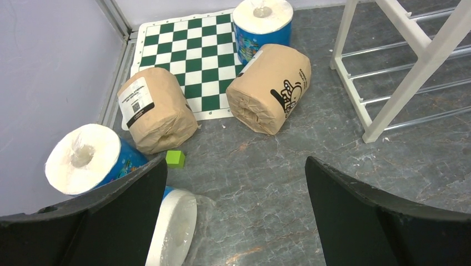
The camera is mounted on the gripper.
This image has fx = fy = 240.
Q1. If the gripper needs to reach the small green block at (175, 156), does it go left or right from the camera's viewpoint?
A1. left

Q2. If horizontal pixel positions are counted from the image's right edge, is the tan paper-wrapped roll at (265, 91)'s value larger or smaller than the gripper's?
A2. smaller

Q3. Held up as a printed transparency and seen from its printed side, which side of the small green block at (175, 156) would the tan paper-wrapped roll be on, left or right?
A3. right

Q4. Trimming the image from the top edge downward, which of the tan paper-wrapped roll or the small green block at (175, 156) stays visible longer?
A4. the small green block

